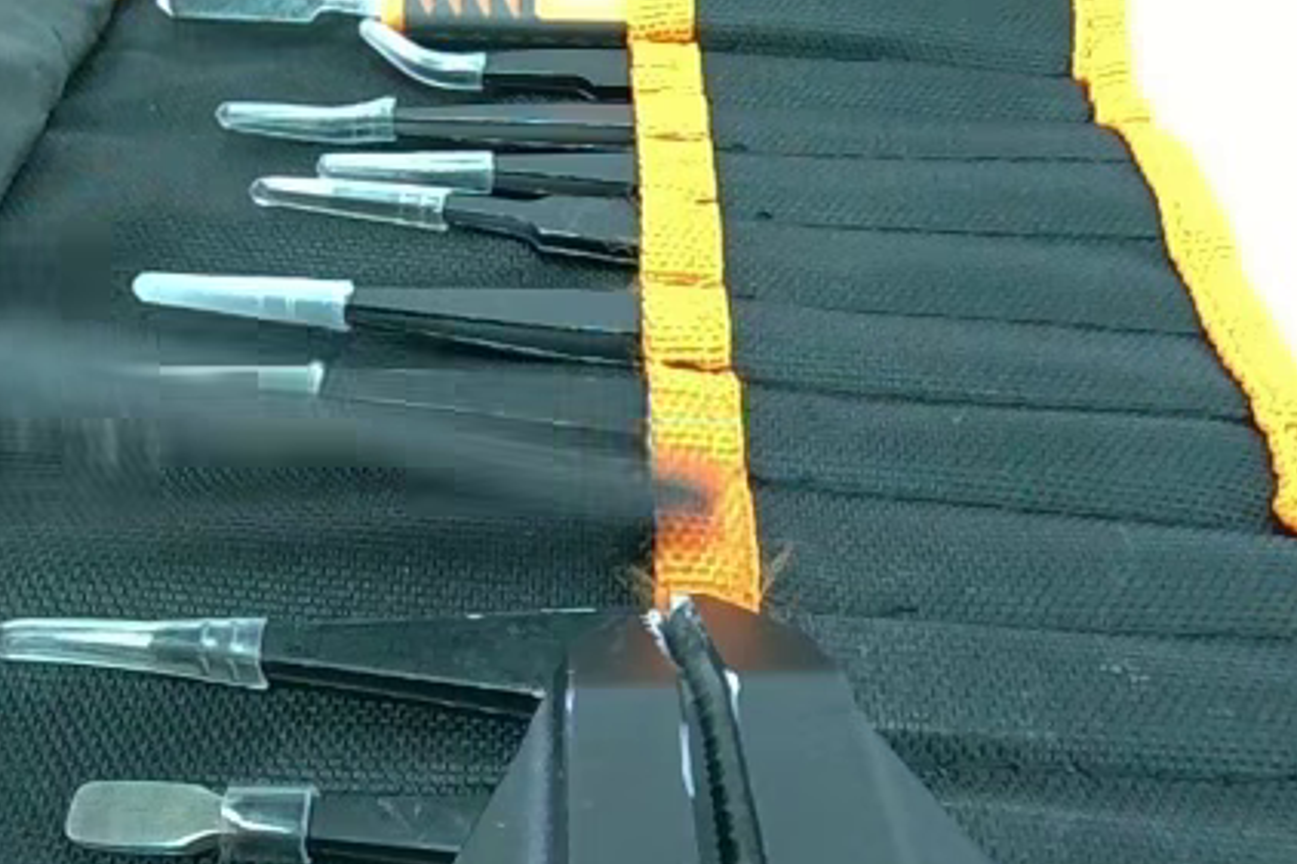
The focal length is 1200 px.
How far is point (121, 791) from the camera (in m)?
0.113
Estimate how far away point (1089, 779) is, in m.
0.110
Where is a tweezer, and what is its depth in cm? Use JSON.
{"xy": [597, 229], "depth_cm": 16.5}
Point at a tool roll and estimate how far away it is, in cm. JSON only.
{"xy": [1006, 450], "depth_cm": 13.7}
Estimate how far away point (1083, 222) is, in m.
0.167
